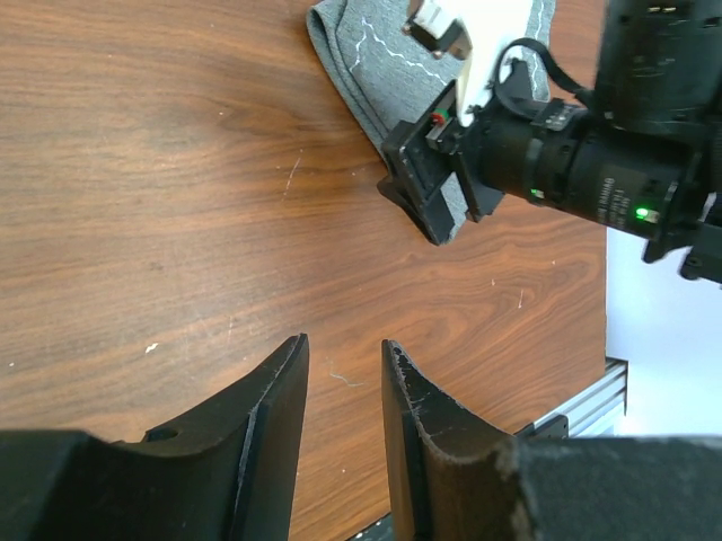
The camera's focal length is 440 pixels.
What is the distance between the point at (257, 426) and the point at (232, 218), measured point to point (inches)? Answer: Just about 10.3 in.
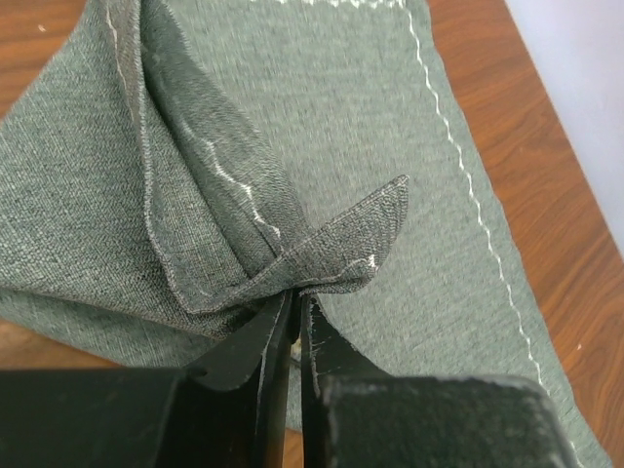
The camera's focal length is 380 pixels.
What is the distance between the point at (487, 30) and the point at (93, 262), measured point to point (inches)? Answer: Just about 16.0 in.
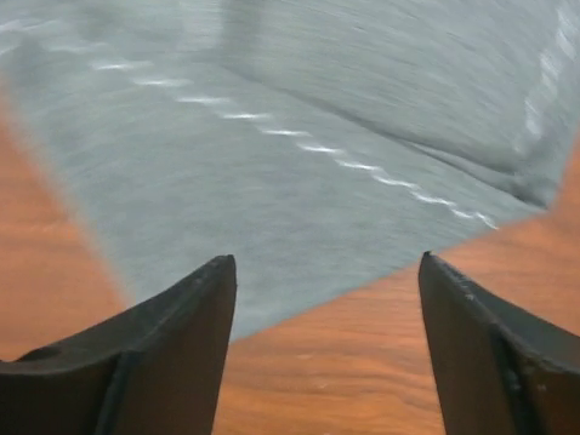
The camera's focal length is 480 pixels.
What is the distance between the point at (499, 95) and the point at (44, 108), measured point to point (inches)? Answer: Just about 9.9 in.
